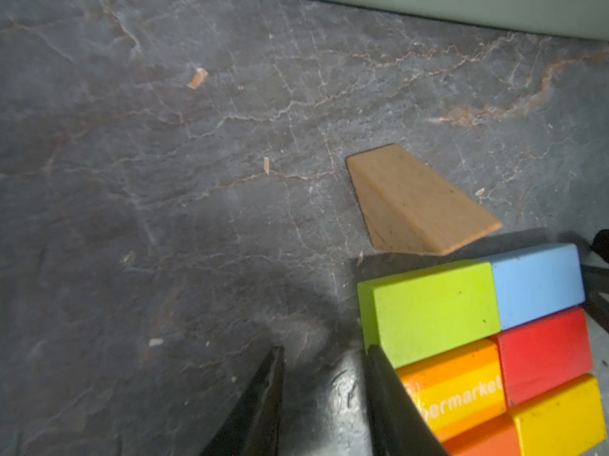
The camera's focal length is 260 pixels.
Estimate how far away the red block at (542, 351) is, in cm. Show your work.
Real size ≈ 3.3 cm
Opposite edges: (532, 321), (555, 386)
Size in the image = √((555 - 532)² + (386 - 321)²) = 69 px
Distance = focal length · real size / size in the image = 260 · 3.3 / 69 = 12.4 cm
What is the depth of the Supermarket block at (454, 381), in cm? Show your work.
Real size ≈ 3.1 cm
Opposite edges: (444, 353), (472, 427)
Size in the image = √((472 - 444)² + (427 - 353)²) = 79 px
Distance = focal length · real size / size in the image = 260 · 3.1 / 79 = 10.2 cm
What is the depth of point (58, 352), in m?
0.078
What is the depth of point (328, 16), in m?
0.116
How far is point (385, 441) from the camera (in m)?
0.071
